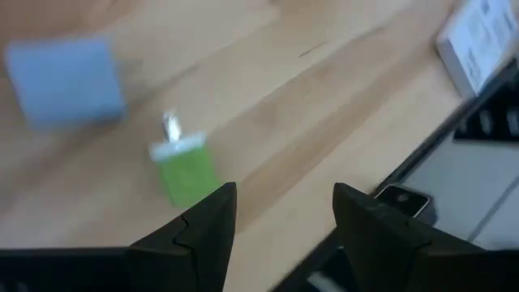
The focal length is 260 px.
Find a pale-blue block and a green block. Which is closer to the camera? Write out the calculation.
Pale-blue block: pixel (65, 71), depth ≈ 13.3 cm
Green block: pixel (185, 166), depth ≈ 15.6 cm
Depths: 13.3 < 15.6
Closer: pale-blue block
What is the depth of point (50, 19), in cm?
14.5
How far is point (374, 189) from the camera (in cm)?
26.3
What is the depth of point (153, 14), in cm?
16.6
